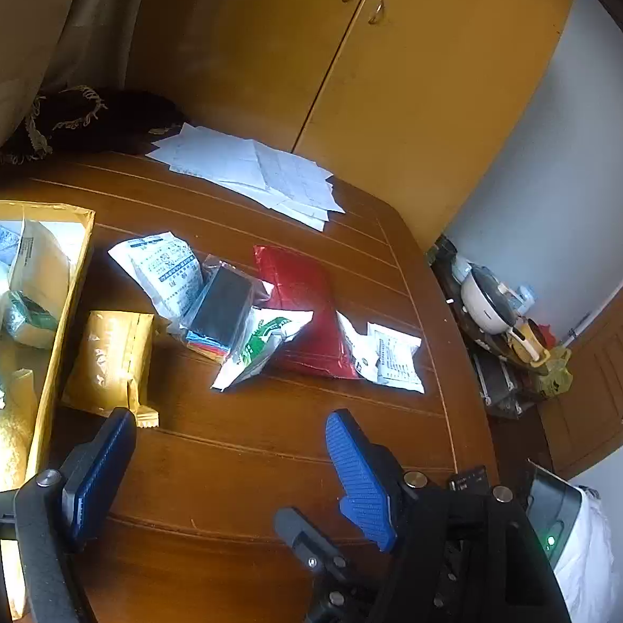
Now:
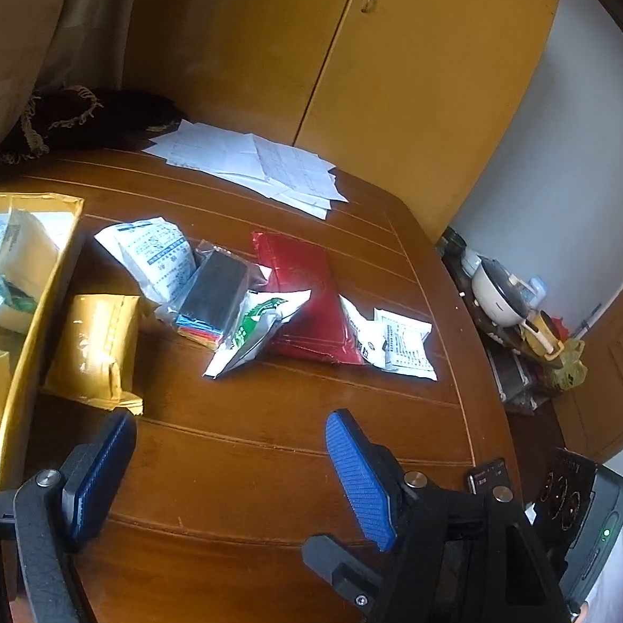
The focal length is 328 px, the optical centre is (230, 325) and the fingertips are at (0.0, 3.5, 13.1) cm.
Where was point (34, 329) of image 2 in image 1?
[58, 348]
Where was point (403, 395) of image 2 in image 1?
[392, 406]
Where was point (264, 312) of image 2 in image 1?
[271, 333]
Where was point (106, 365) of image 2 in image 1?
[125, 381]
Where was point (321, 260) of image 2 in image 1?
[319, 275]
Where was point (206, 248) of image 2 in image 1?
[212, 263]
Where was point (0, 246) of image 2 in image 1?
[15, 260]
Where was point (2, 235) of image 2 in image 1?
[14, 247]
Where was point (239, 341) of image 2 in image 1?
[246, 358]
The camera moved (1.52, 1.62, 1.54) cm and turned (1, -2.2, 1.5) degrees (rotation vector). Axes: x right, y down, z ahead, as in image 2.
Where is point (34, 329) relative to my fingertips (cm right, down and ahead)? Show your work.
Same point in image 1: (58, 348)
Lens distortion: too large to triangulate
Depth by eye ≈ 15.2 cm
Right of the camera ≈ -10.5 cm
Down from the camera ≈ 0.2 cm
From the fingertips = (right, down, depth) - fingertips = (-10.5, 0.2, 15.2) - (0.0, 3.5, 13.1) = (-10.5, -3.3, 2.1) cm
Between the fingers? no
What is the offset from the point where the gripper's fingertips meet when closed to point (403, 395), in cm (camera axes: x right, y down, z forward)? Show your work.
Same point in image 1: (392, 406)
Lens distortion: too large to triangulate
Depth by eye ≈ 26.1 cm
Right of the camera ≈ 15.5 cm
Down from the camera ≈ 6.4 cm
From the fingertips = (right, down, depth) - fingertips = (15.5, 6.4, 26.1) - (0.0, 3.5, 13.1) = (15.5, 2.9, 13.0) cm
Between the fingers? no
